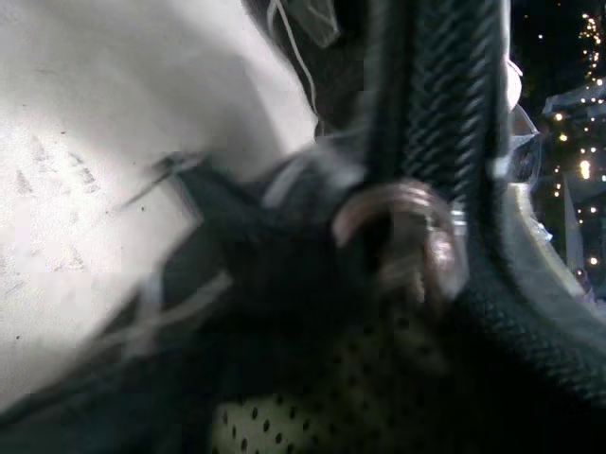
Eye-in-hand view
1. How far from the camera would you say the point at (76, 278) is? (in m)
About 0.112m.
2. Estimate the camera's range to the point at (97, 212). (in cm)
About 11.9cm.
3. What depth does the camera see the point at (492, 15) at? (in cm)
About 4.7cm.
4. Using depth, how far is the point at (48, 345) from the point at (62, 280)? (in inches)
About 0.7in.
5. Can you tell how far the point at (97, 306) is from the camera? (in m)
About 0.115m.
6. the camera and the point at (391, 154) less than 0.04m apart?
No.
